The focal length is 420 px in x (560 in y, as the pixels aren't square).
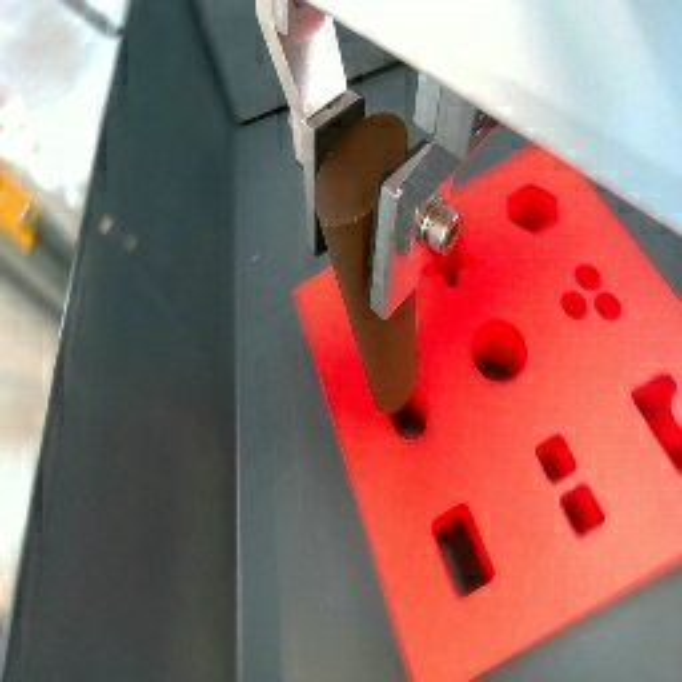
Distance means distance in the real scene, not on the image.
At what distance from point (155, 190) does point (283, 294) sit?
130mm

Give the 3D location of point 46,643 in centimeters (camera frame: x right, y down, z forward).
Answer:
(-13.8, 10.8, 19.9)

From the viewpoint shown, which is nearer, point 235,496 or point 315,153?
point 315,153

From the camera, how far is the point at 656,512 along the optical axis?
0.227 m

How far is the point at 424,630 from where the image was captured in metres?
0.233

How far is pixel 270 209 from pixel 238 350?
0.127 metres

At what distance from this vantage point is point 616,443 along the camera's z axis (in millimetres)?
243

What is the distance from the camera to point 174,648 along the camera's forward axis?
0.841 ft

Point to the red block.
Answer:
(531, 427)

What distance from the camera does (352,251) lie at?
130 millimetres

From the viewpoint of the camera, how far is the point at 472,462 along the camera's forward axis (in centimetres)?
25.9

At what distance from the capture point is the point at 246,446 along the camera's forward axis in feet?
1.162

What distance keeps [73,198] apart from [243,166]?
0.631ft

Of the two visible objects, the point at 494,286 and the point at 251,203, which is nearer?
the point at 494,286

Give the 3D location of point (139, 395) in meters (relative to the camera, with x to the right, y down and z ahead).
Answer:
(-0.132, 0.027, 0.284)

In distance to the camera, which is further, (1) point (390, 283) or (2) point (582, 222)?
(2) point (582, 222)

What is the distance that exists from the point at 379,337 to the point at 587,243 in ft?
0.680

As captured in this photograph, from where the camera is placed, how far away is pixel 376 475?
27.0 cm
